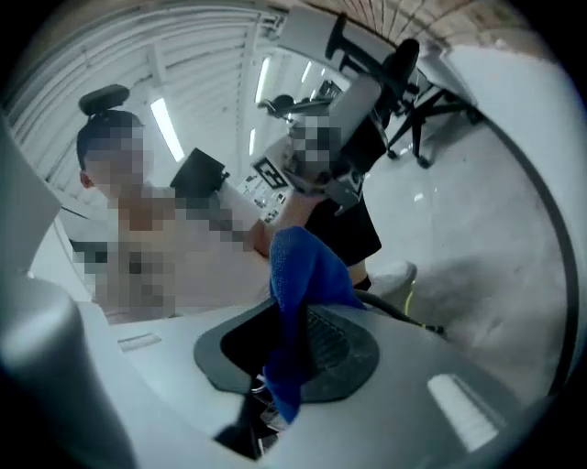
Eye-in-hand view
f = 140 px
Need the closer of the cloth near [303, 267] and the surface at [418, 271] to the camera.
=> the cloth near [303, 267]
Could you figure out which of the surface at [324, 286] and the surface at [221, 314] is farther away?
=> the surface at [324, 286]
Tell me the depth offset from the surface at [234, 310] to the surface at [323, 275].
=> 0.031 meters
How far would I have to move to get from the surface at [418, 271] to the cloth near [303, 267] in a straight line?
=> 0.553 meters
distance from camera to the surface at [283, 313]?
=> 0.093 meters
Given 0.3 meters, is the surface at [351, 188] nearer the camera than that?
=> yes
